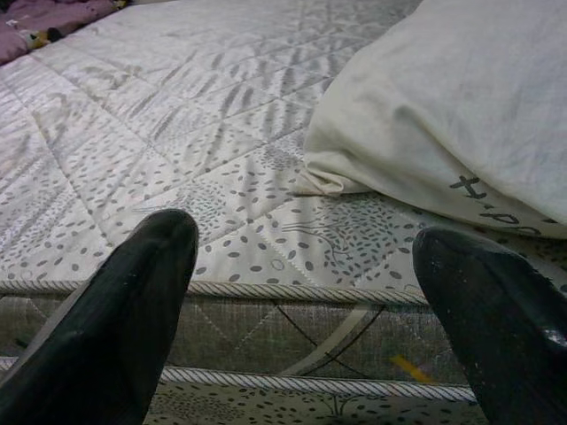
Please report the distance between the lens and the spot at pixel (168, 36). (Unit: metres) Reply in plain English.
=> Approximately 0.889 m.
how far the spot at pixel (314, 96) from the spot at pixel (269, 411)
(Unit: metres) Reply in plain English.
=> Roughly 0.394 m in a straight line.
What distance is the spot at pixel (314, 96) from the camera at in metres? Reply in plain English.
=> The camera is 0.506 m from the spot at pixel (314, 96).
